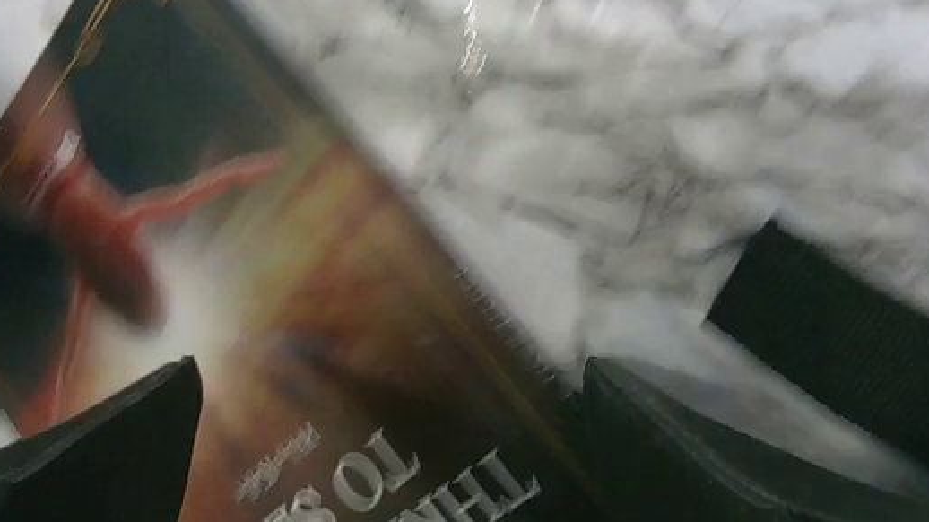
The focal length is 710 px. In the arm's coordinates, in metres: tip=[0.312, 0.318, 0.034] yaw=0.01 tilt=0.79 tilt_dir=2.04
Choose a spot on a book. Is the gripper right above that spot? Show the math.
Book: at (339, 458)
Where the gripper would land: (416, 360)
Gap right in the image ≈ -0.020 m
Gap up in the image ≈ -0.027 m
Image right, in the arm's axes = (cos(yaw), sin(yaw)) = (cos(0.01), sin(0.01)) = (1.000, 0.010)
Image up, in the arm's axes = (-sin(yaw), cos(yaw)) = (-0.010, 1.000)
Move = gap right × image right + gap up × image up = -0.020 × (1.000, 0.010) + (-0.027) × (-0.010, 1.000) = (-0.020, -0.027) m
Target = tip + move = (0.312, 0.318) + (-0.020, -0.027) = (0.292, 0.291) m
Length of the move = √((-0.020)² + (-0.027)²) = 0.034 m
Lined up (within 0.02 m)? 0.034 ≥ 0.02, so no
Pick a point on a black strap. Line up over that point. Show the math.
Black strap: at (861, 334)
Where the gripper would land: (416, 360)
Gap right in the image ≈ 0.088 m
Gap up in the image ≈ 0.012 m
Image right, in the arm's axes = (cos(yaw), sin(yaw)) = (cos(0.01), sin(0.01)) = (1.000, 0.010)
Image up, in the arm's axes = (-sin(yaw), cos(yaw)) = (-0.010, 1.000)
Move = gap right × image right + gap up × image up = 0.088 × (1.000, 0.010) + 0.012 × (-0.010, 1.000) = (0.088, 0.013) m
Target = tip + move = (0.312, 0.318) + (0.088, 0.013) = (0.400, 0.331) m
Length of the move = √(0.088² + 0.013²) = 0.089 m
Lined up before the move (within 0.02 m)? 0.089 ≥ 0.02, so no
